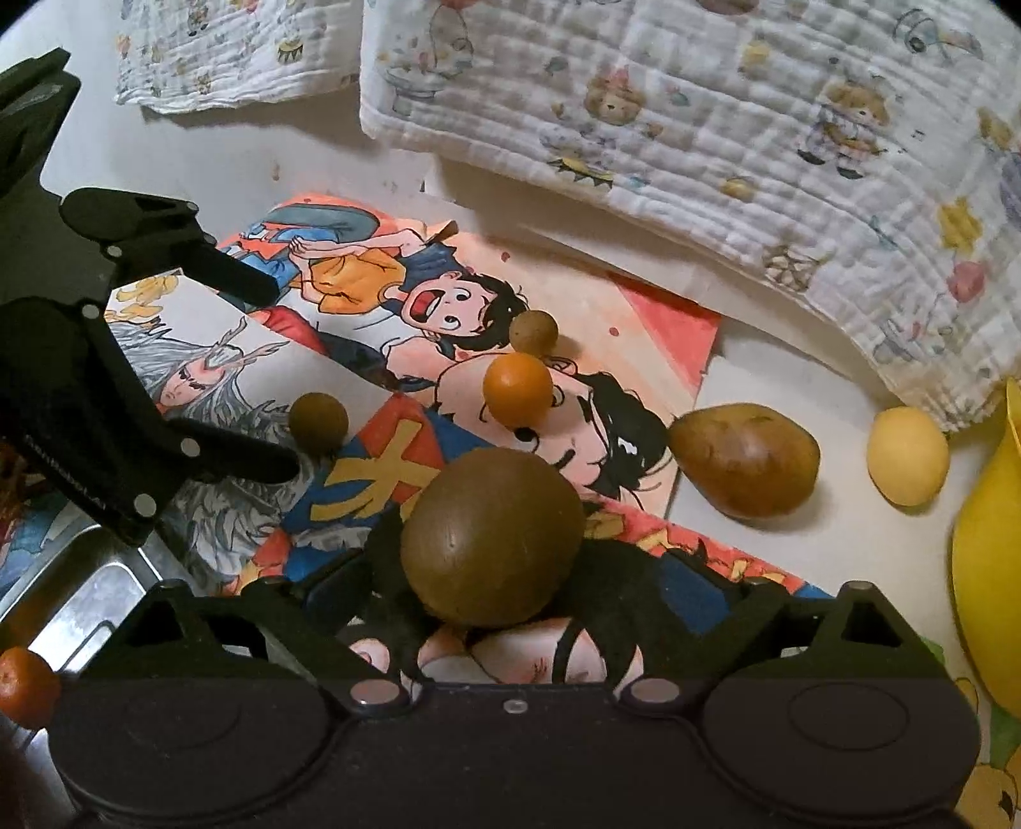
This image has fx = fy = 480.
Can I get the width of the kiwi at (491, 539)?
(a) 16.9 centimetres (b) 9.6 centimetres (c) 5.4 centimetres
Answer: (c)
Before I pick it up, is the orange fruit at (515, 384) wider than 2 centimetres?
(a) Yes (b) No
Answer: (a)
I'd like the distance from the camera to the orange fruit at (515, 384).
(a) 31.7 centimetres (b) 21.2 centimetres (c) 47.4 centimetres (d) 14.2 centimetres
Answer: (b)
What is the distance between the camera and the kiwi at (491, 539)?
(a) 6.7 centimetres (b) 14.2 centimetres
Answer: (b)
